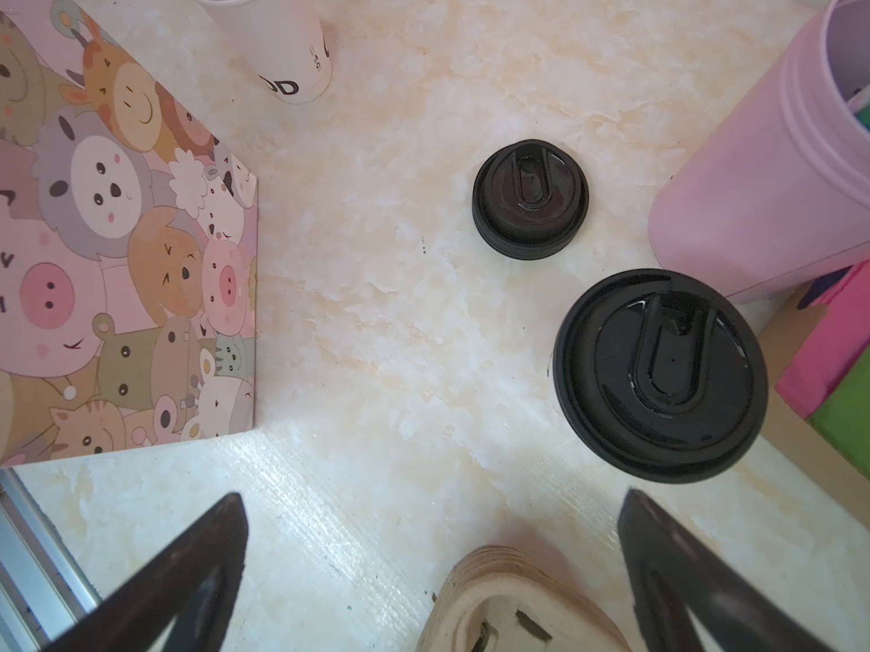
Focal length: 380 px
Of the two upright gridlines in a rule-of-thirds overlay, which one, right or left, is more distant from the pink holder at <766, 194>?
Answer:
left
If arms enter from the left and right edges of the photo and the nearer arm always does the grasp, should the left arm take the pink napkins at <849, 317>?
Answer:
no
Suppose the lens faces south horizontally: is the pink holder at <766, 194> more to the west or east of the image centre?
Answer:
west
